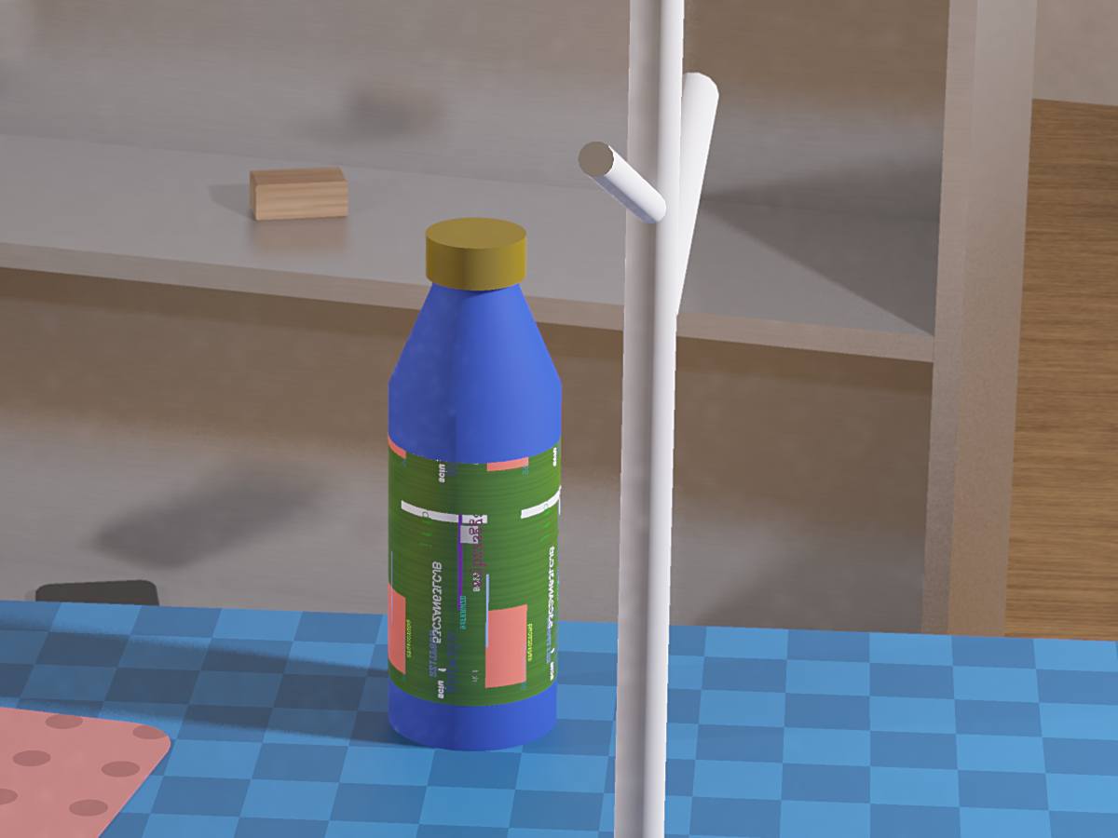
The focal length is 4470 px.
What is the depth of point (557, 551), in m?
1.36
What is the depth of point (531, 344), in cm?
132.8
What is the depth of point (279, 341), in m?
2.54
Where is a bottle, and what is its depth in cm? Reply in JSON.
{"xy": [473, 503], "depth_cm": 132.8}
